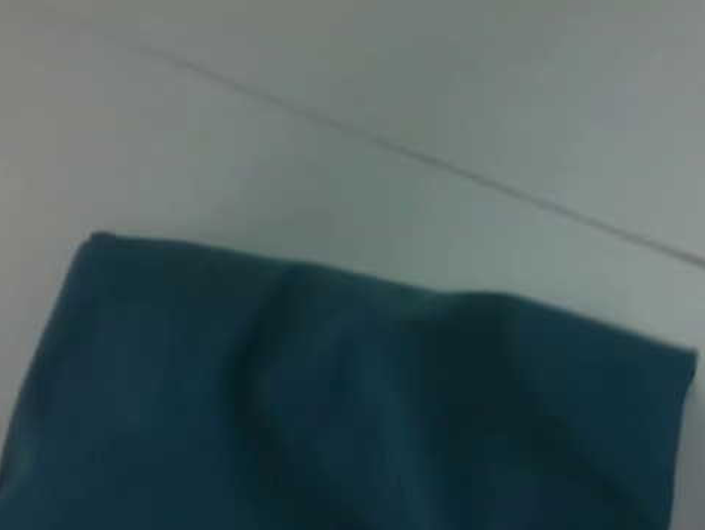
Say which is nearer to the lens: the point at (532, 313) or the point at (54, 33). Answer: The point at (532, 313) and the point at (54, 33) differ in depth, and the closer of them is the point at (532, 313).
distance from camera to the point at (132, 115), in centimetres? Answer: From the viewpoint of this photo, the point at (132, 115) is 48.4 centimeters away.
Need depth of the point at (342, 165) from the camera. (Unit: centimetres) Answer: The point at (342, 165) appears at a camera distance of 44.1 centimeters.
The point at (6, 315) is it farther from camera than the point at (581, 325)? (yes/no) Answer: yes
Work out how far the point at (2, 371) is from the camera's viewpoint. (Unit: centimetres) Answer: Looking through the camera, the point at (2, 371) is about 39.4 centimeters away.
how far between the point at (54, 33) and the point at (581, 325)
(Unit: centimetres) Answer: The real-world distance between the point at (54, 33) and the point at (581, 325) is approximately 35.9 centimeters.
